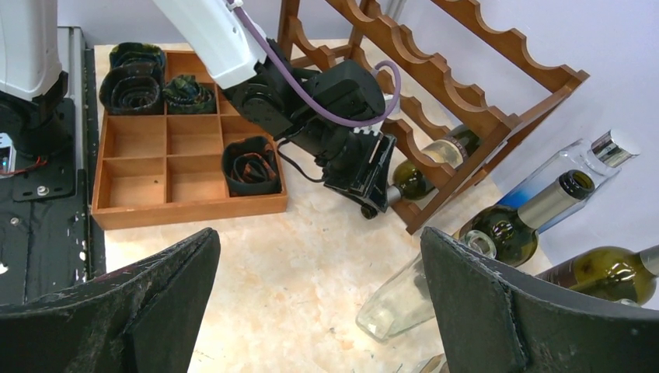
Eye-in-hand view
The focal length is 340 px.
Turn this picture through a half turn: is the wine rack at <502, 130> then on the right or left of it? left
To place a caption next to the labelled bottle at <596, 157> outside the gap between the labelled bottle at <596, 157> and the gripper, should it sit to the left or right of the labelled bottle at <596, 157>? right
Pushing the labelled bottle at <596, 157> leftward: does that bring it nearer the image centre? yes
